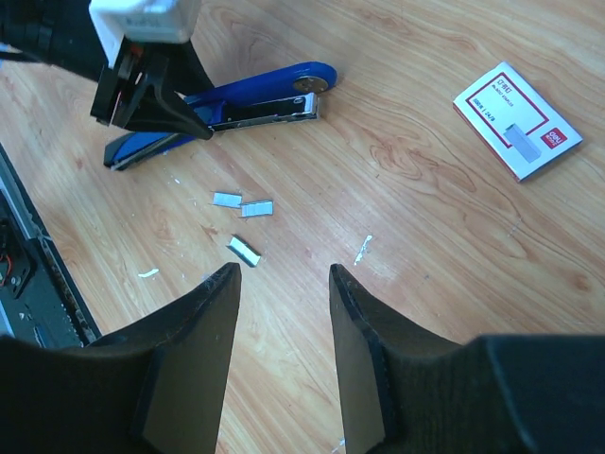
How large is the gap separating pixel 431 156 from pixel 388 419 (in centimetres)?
23.1

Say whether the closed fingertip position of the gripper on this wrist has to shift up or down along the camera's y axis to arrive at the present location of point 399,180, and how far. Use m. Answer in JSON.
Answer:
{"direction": "up", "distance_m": 0.052}

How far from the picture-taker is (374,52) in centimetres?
29.0

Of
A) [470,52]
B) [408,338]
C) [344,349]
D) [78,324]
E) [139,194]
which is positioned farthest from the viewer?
[78,324]

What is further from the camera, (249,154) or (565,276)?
(249,154)

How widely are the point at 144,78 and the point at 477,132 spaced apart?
0.223 m

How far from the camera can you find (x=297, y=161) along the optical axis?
0.319 m

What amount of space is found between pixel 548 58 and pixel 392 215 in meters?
0.139

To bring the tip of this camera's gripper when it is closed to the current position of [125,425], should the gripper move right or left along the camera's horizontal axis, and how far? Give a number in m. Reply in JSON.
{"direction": "left", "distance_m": 0.021}

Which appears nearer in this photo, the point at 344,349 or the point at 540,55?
the point at 344,349

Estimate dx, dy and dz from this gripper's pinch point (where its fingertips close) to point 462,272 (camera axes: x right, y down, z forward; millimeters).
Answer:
(115, 13, 96)

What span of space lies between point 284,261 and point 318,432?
138 millimetres

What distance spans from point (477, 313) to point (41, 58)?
33.8 cm

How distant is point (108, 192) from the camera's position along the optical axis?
45.7cm

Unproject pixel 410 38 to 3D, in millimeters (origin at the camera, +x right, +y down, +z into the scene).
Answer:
(84, -141, 276)

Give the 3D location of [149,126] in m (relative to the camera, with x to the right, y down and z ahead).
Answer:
(-0.131, -0.086, 0.319)

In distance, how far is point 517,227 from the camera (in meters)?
0.231

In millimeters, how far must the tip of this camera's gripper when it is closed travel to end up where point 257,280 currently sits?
186

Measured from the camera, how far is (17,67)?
0.620 m

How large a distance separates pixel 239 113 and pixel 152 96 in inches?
3.18

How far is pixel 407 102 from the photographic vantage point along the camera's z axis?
273 millimetres

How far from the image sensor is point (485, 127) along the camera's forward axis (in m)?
0.234

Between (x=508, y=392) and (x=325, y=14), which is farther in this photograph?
(x=325, y=14)

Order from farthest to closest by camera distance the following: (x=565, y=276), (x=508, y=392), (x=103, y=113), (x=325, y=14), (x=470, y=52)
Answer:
(x=325, y=14), (x=103, y=113), (x=470, y=52), (x=565, y=276), (x=508, y=392)

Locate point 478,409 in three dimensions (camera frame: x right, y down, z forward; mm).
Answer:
(17, 18, 35)

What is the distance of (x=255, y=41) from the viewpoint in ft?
1.161

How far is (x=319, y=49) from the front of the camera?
31.7 cm
